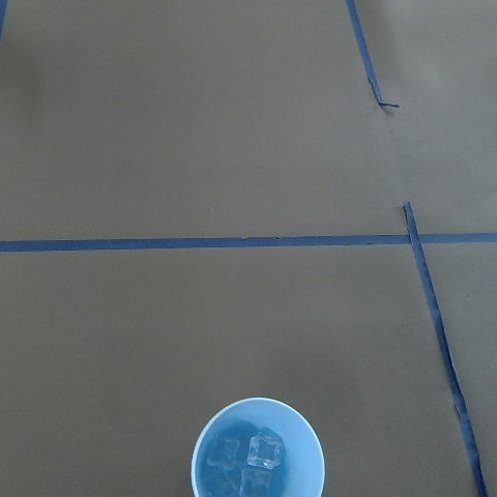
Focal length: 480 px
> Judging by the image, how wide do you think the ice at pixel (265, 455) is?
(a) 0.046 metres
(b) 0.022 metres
b
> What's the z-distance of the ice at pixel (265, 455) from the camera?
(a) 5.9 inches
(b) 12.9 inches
b
